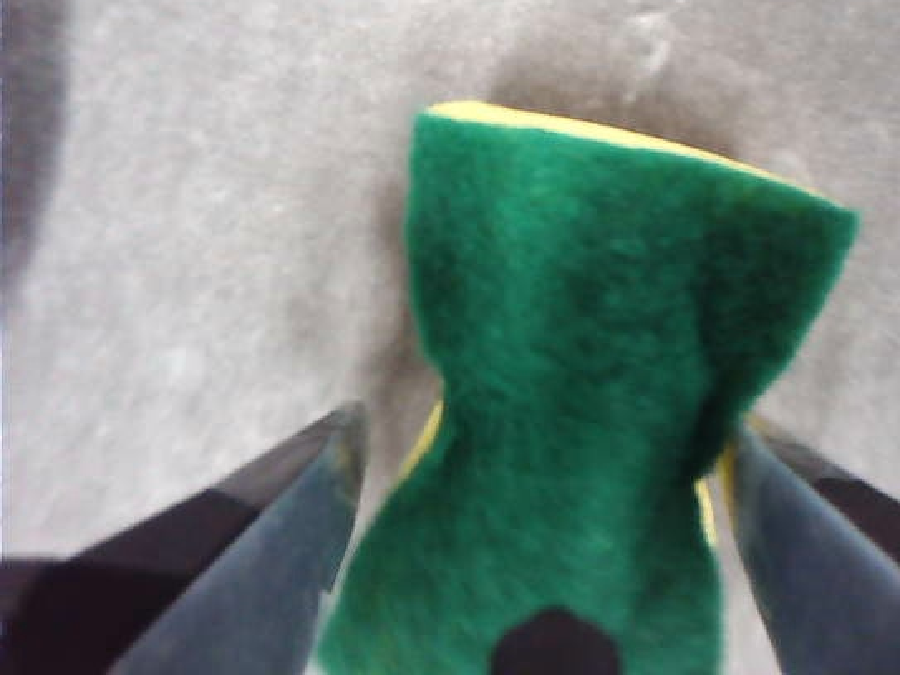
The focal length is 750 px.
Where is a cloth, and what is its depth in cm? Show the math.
Location: (580, 428)
Endpoints: (556, 606), (643, 136)
Span in pixels = sqrt((643 - 556)^2 + (606 - 136)^2) = 478 px
Actual span: about 7.4 cm
Depth = focal length * actual span / span in pixels = 750 * 7.4 / 478 = 11.6 cm
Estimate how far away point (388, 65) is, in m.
0.14
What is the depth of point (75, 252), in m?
0.15
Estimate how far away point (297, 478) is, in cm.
9.9
